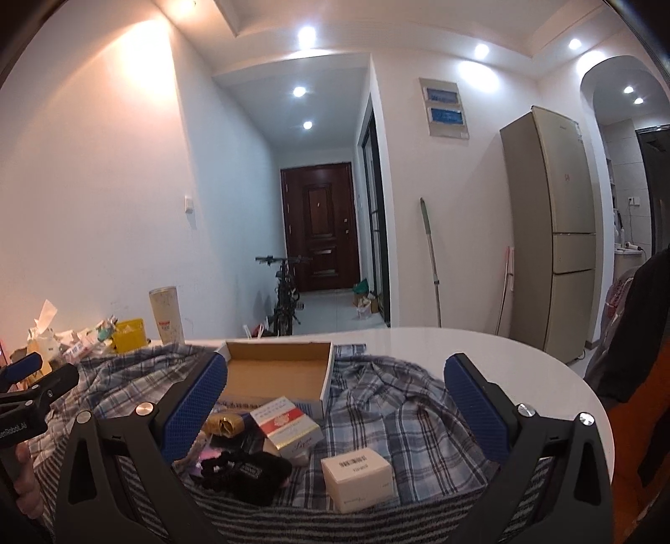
Of the white round table at (481, 351) and the point at (443, 417), the more remote from the camera is the white round table at (481, 351).
The distance between the camera and the fridge at (552, 226) comes out to 1.13 m.
Seen from the camera, the cream box at (358, 477) lies at a depth of 0.17 m.
The distance between the camera and the point at (503, 220) comes out to 1.57 m.
The distance between the lens and the red-and-white box at (289, 423) is 0.26 m.
Ranking the point at (365, 151) and the black pouch at (247, 470) by depth, the farther comes out as the point at (365, 151).
Going straight from the black pouch at (247, 470) to the white round table at (481, 351) covers 0.49 m.
In this photo, of the point at (209, 91) and the point at (174, 97), the one closer to the camera is the point at (174, 97).
